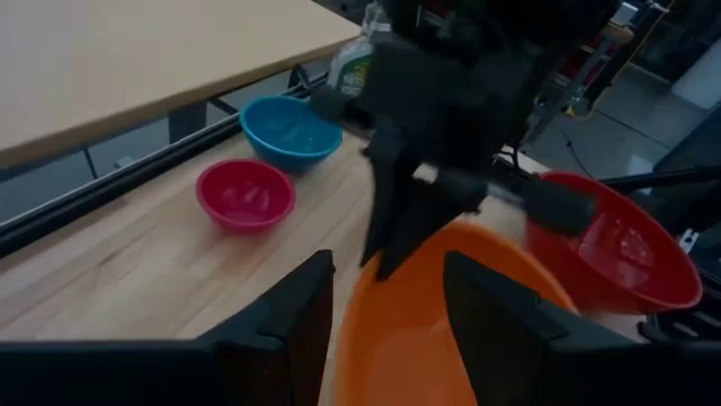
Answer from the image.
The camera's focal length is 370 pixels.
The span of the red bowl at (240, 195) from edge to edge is 0.115 m.
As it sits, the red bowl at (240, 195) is 0.056 m tall.
